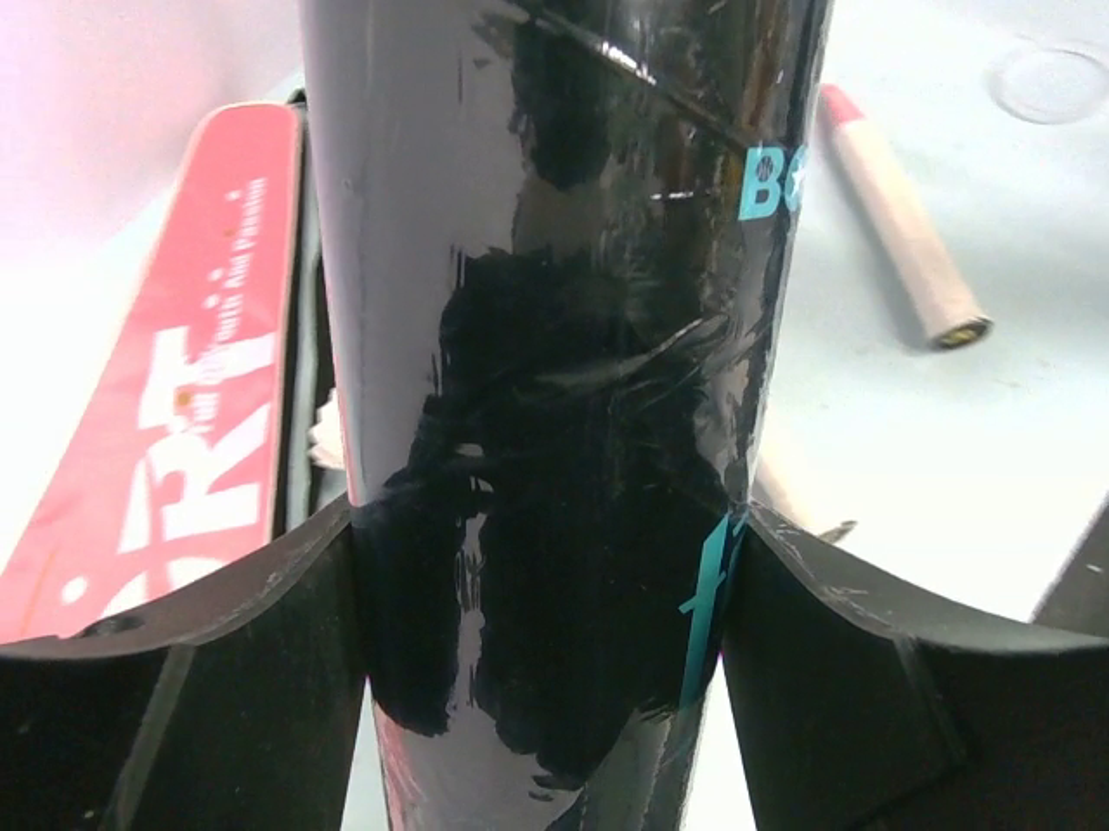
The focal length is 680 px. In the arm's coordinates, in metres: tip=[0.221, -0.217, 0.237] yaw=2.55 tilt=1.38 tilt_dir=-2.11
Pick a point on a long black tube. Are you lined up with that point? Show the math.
Long black tube: at (555, 347)
Spot straight below the gripper: (551, 500)
Offset right in the image ≈ 0.017 m
Offset up in the image ≈ -0.006 m, ignoring height (the point only appears above the landing spot because of the viewpoint)
Image right, in the arm's axes = (cos(yaw), sin(yaw)) = (cos(2.55), sin(2.55)) = (-0.830, 0.558)
Image up, in the arm's axes = (-sin(yaw), cos(yaw)) = (-0.558, -0.830)
Move = offset right · image right + offset up · image up = 0.017 · (-0.830, 0.558) + (-0.006) · (-0.558, -0.830) = (-0.011, 0.014) m
Target = tip + move = (0.221, -0.217) + (-0.011, 0.014) = (0.210, -0.203) m
Length of the move = √((-0.011)² + 0.014²) = 0.018 m
Lined up (within 0.02 m)? 0.018 < 0.02, so yes
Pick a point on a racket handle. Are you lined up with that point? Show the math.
Racket handle: at (901, 225)
Spot straight below the gripper: (551, 500)
Offset right in the image ≈ 0.157 m
Offset up in the image ≈ 0.225 m
Image right, in the arm's axes = (cos(yaw), sin(yaw)) = (cos(2.55), sin(2.55)) = (-0.830, 0.558)
Image up, in the arm's axes = (-sin(yaw), cos(yaw)) = (-0.558, -0.830)
Move = offset right · image right + offset up · image up = 0.157 · (-0.830, 0.558) + 0.225 · (-0.558, -0.830) = (-0.256, -0.099) m
Target = tip + move = (0.221, -0.217) + (-0.256, -0.099) = (-0.035, -0.316) m
Length of the move = √((-0.256)² + (-0.099)²) = 0.274 m
Lined up (within 0.02 m)? 0.274 ≥ 0.02, so no
